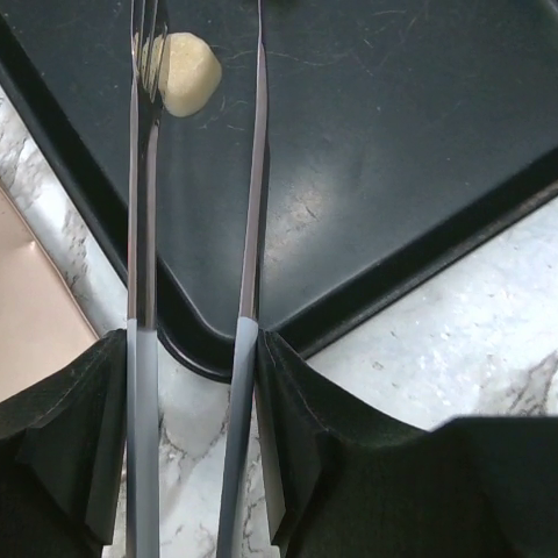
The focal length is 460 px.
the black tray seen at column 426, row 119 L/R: Right
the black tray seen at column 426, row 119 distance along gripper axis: 106 mm
